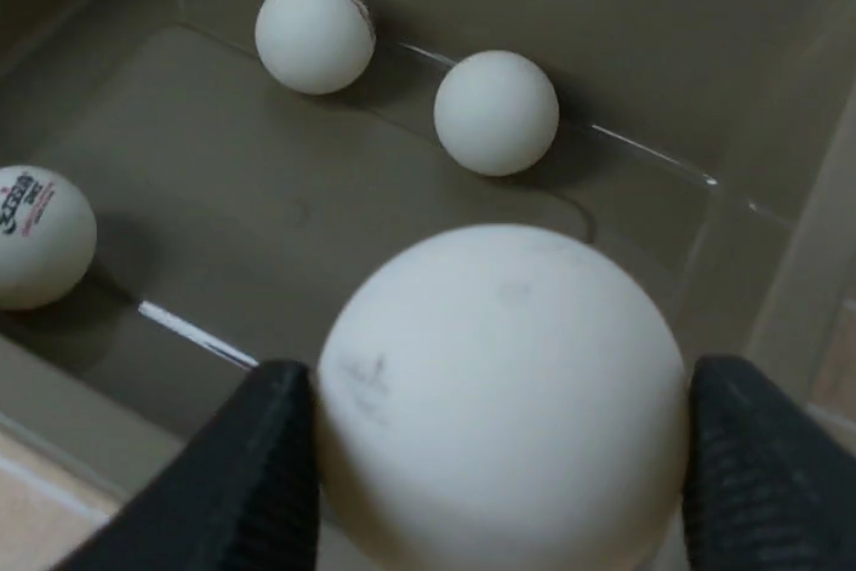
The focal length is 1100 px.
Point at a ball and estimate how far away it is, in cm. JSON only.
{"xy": [501, 375], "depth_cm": 10.2}
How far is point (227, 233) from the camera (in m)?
0.338
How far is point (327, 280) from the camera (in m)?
0.328
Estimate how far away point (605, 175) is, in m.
0.360
